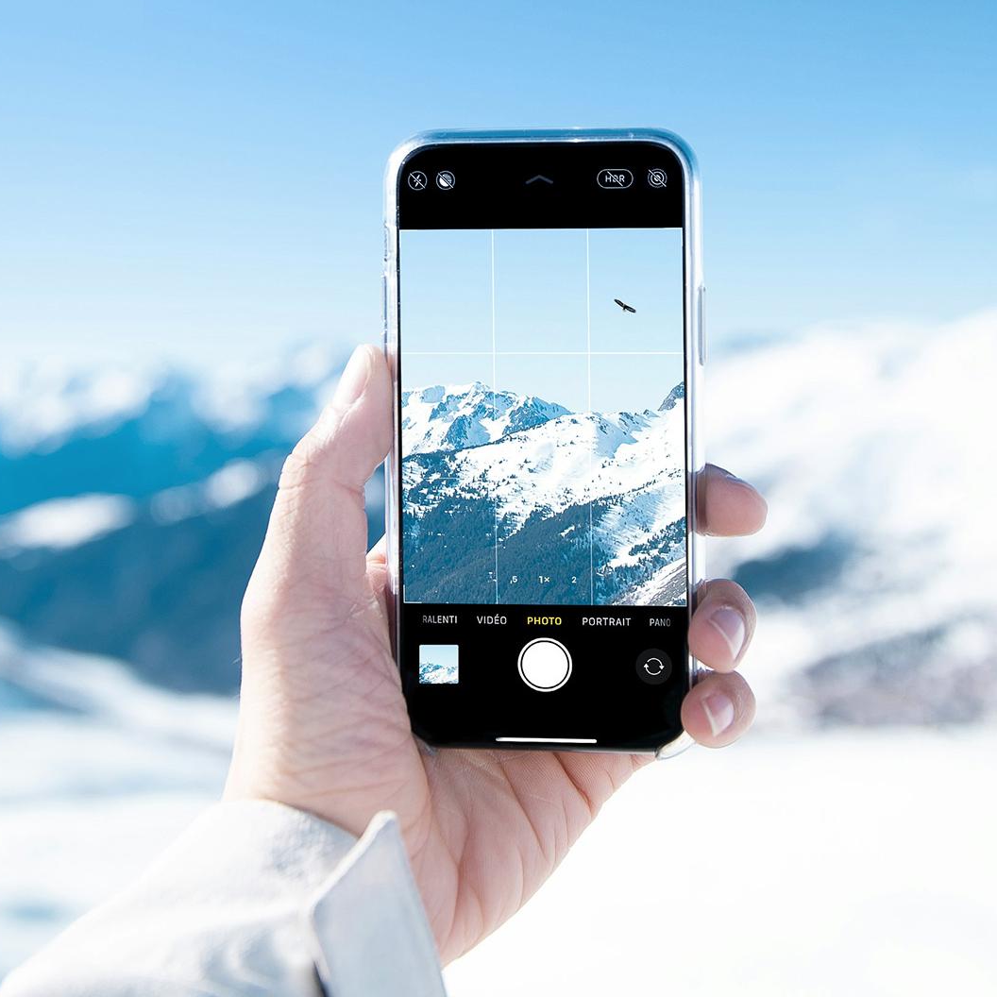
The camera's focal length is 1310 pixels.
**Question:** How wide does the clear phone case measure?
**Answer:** 0.075 m.

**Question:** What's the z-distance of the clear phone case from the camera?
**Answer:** 0.306 m.

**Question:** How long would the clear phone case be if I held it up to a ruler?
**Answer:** 0.149 m.

